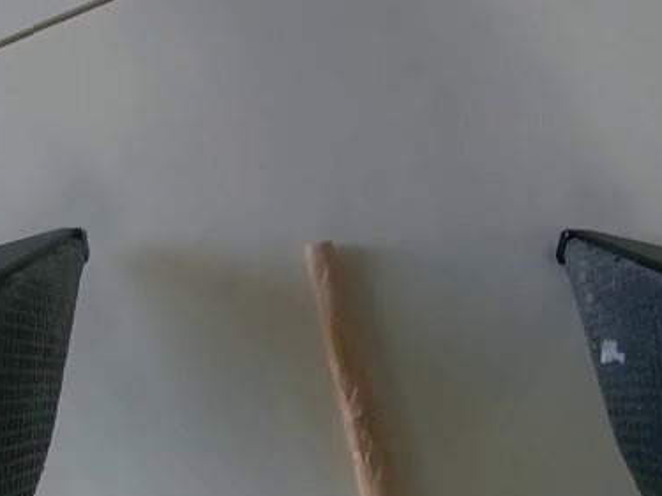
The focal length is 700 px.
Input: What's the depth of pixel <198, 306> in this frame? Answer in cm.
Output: 10.6cm
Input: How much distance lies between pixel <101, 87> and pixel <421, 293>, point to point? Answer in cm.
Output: 6.2cm
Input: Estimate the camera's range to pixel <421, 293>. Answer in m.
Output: 0.107m
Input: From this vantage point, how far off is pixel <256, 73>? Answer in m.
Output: 0.115m
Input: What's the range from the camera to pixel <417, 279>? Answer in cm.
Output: 10.7cm
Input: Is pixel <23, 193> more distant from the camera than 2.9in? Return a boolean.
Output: true
